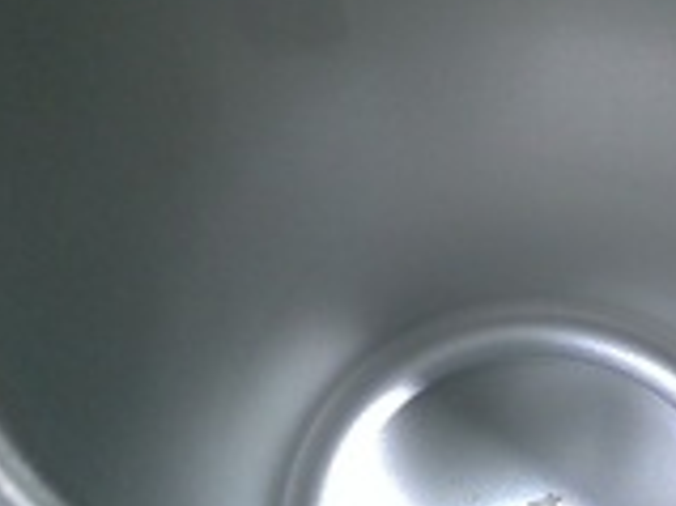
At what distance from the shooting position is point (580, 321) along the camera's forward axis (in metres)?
0.144

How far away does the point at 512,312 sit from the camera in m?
0.146

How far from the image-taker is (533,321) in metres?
0.146

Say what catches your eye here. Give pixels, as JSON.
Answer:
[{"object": "steel cup", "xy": [601, 257]}]

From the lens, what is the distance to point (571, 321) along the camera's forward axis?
0.145 metres
